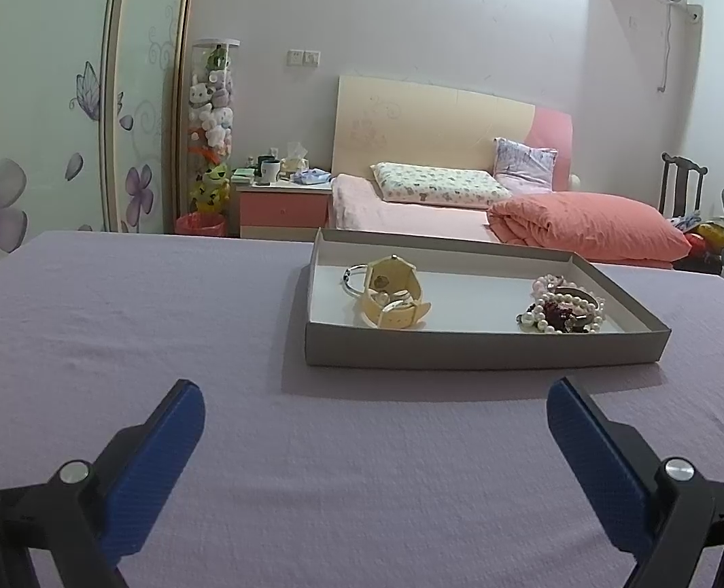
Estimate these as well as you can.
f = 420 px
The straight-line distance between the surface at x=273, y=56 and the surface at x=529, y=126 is 1.55 m.
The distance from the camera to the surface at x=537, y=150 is 2.21 m.
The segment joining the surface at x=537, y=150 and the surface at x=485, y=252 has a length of 2.10 m.
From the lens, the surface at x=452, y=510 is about 0.19 m away.
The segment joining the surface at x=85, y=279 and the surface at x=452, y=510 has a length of 0.40 m.
